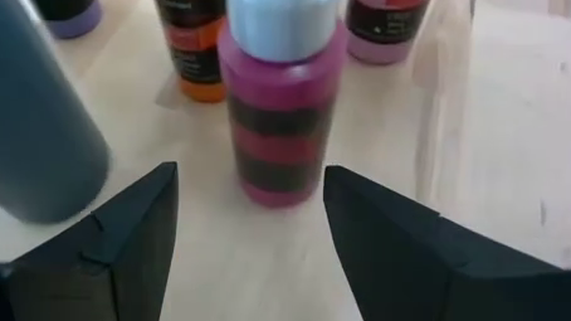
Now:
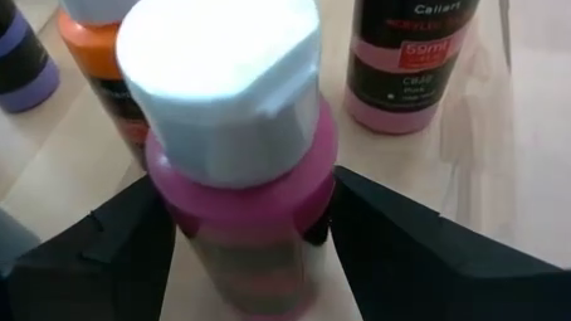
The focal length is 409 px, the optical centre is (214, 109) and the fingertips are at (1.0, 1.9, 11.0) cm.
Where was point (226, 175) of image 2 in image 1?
[275, 51]
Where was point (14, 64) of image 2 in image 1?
out of view
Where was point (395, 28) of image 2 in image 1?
out of view
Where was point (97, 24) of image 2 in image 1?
out of view
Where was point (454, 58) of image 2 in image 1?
[427, 2]
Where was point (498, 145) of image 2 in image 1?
[456, 75]
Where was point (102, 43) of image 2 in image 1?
out of view
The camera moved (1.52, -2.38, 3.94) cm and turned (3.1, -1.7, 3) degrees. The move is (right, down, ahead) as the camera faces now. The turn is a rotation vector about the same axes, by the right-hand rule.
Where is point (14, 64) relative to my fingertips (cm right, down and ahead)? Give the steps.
Match in image 1: out of view, so can't triangulate
Estimated depth: about 17.4 cm
Right of the camera = (x - centre x) * depth / focal length = (14 - 214) * 17.4 / 409 = -8.5 cm
Down from the camera = (y - centre y) * depth / focal length = (64 - 109) * 17.4 / 409 = -1.9 cm
From the fingertips = (right, down, depth) - fingertips = (-8.5, -1.9, 17.4) - (1.0, 1.9, 11.0) = (-9.5, -3.8, 6.4) cm
Between the fingers? no
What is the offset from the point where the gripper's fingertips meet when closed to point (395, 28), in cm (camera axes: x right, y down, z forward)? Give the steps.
Match in image 1: out of view, so can't triangulate
Estimated depth: about 11.4 cm
Right of the camera = (x - centre x) * depth / focal length = (395 - 214) * 11.4 / 409 = 5.0 cm
Down from the camera = (y - centre y) * depth / focal length = (28 - 109) * 11.4 / 409 = -2.3 cm
From the fingertips = (right, down, depth) - fingertips = (5.0, -2.3, 11.4) - (1.0, 1.9, 11.0) = (4.0, -4.2, 0.4) cm
Between the fingers? no
